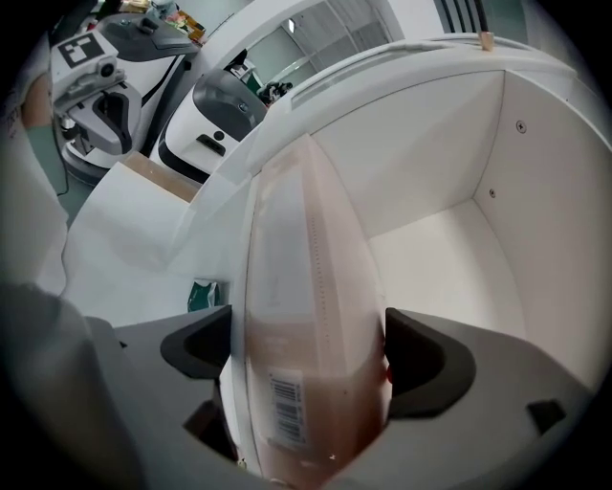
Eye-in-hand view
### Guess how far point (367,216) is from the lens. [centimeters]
Looks like 21.2 centimeters.

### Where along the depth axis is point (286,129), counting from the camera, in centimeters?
11.4 centimeters from the camera.

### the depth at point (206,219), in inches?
The camera is 7.7 inches from point (206,219).

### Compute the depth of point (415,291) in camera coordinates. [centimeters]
The camera is 19.8 centimeters from point (415,291).

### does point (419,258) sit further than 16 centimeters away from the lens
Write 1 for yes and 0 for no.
1

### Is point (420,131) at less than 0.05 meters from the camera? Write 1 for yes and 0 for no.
0

